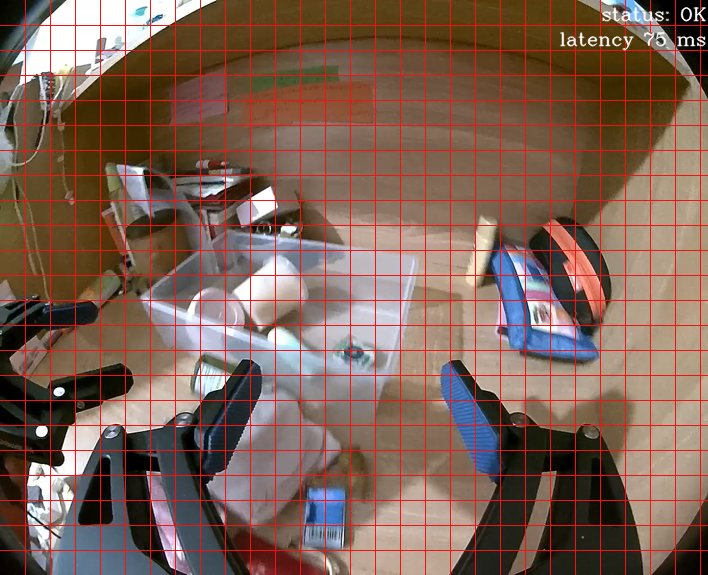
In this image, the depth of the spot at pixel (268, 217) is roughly 0.380 m.
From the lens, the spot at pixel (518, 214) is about 0.336 m away.
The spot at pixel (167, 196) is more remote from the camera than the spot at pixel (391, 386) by 0.069 m.
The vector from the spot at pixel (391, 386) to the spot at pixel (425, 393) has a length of 0.033 m.
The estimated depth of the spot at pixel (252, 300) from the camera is 0.267 m.
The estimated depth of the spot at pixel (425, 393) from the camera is 0.237 m.
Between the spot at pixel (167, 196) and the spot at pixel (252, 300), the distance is 0.228 m.
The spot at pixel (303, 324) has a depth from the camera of 0.314 m.
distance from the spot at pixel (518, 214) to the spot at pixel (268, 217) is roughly 0.372 m
